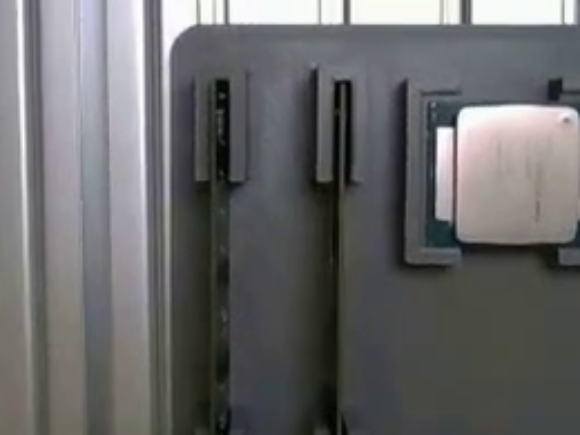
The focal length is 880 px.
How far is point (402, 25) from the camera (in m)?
0.279
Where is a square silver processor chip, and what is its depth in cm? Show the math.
Pixel: (518, 190)
Endpoints: (520, 105), (520, 244)
Size in pixels = 244 - 105 = 139 px
True size ≈ 4.2 cm
Depth = focal length · true size / size in pixels = 880 · 4.2 / 139 = 26.6 cm
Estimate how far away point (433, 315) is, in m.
0.282
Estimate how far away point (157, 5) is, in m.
0.290
